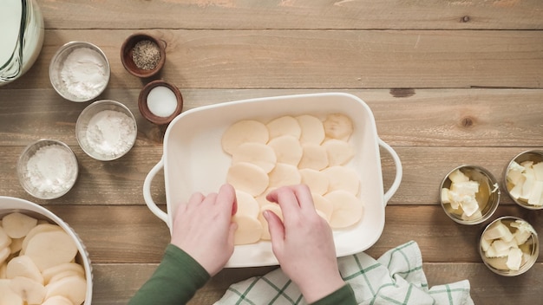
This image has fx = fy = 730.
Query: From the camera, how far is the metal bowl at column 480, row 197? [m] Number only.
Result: 1.078
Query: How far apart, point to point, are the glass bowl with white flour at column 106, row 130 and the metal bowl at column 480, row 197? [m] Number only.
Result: 0.565
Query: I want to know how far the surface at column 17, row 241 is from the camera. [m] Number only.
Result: 1.055
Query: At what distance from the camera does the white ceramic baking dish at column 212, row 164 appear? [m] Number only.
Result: 1.078
